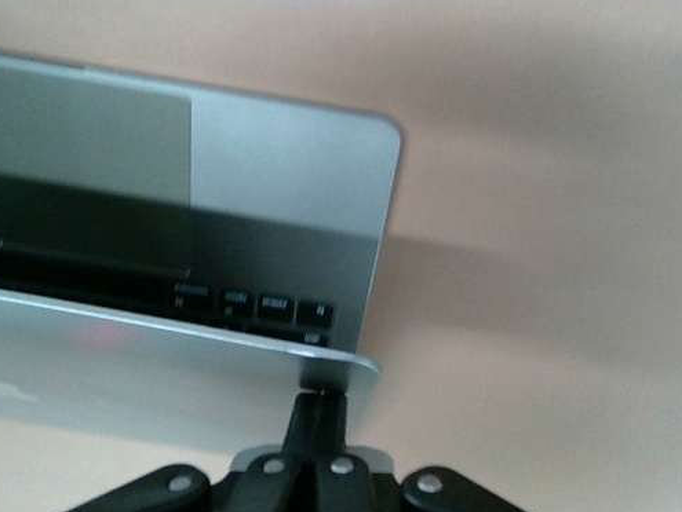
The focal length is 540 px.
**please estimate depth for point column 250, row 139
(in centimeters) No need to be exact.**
21 centimeters

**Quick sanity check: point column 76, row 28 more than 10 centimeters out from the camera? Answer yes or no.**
yes

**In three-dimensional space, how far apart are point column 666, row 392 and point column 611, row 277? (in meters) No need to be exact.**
0.09 meters

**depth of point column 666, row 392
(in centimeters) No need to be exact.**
28 centimeters

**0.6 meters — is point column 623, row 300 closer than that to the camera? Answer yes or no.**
yes

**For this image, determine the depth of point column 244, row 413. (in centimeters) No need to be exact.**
22 centimeters

